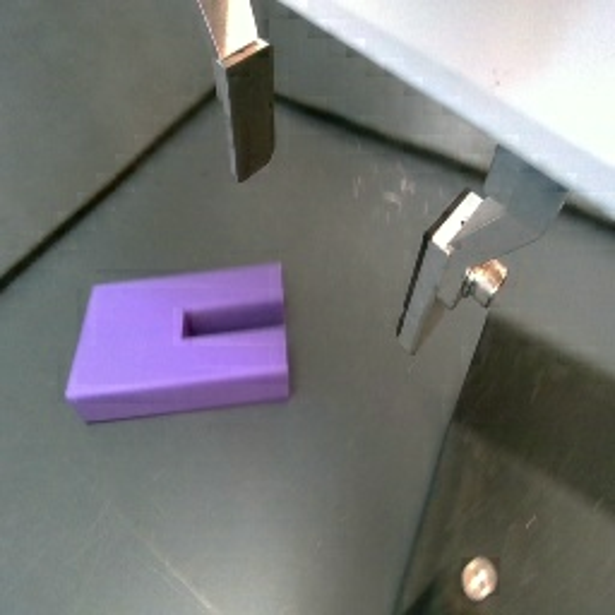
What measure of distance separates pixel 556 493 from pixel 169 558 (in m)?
0.160

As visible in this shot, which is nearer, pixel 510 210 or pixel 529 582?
pixel 510 210

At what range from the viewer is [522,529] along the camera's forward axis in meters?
0.147

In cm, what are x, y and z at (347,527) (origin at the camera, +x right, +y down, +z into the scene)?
(2.0, 6.8, 15.6)

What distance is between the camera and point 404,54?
0.235ft

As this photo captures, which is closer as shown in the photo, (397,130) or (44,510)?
(44,510)

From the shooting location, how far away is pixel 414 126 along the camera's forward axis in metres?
0.274

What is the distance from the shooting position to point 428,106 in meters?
0.270

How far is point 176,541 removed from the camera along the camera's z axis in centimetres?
15.5

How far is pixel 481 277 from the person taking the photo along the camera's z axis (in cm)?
11.1

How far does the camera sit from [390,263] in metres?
0.229

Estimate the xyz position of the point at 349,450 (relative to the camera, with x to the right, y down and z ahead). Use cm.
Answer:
(2.3, 4.8, 17.2)

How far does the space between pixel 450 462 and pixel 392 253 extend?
0.104 metres

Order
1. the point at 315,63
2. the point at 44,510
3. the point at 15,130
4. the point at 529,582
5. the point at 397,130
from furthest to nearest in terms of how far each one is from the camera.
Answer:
the point at 315,63, the point at 397,130, the point at 15,130, the point at 44,510, the point at 529,582

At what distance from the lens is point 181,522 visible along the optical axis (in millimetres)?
159

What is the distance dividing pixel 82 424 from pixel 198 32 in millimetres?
257

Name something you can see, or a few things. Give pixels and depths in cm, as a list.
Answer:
- block (186, 344): 17.8 cm

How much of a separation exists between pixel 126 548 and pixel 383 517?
0.107 m
